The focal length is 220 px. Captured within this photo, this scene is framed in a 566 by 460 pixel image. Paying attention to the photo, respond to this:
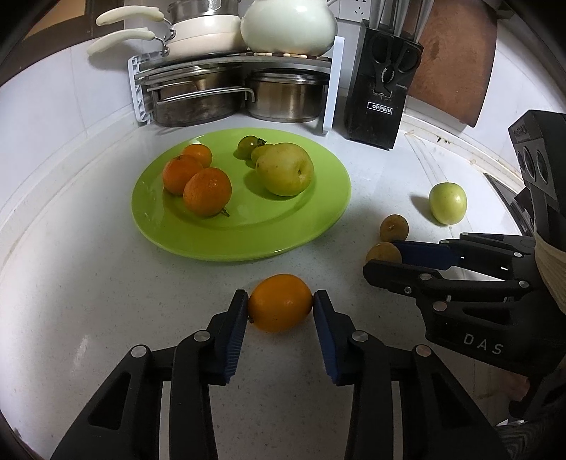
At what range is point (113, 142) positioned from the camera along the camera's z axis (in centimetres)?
31.2

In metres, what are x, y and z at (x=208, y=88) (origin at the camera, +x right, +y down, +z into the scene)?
(-0.125, -0.264, 0.296)

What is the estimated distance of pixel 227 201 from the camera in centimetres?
17.5

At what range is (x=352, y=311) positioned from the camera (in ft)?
0.450

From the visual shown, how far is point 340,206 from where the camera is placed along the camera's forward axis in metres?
0.178

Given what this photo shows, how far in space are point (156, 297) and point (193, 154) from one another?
0.151 m

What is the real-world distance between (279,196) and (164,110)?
31.5cm

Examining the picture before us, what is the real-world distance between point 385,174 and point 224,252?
235mm

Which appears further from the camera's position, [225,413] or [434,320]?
[225,413]

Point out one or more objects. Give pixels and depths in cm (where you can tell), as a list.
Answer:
- counter (88,290)
- pear (285,169): 17.2 cm
- green plate (318,226): 16.2 cm

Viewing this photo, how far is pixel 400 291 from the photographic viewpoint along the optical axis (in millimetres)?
114

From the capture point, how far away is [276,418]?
9.1 cm

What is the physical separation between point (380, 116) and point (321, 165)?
0.170 metres

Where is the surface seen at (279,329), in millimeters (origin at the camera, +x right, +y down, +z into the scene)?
(0, 49, 112)

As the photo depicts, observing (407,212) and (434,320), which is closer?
(434,320)

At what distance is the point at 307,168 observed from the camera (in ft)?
0.601

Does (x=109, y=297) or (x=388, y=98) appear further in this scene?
(x=388, y=98)

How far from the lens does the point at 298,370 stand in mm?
111
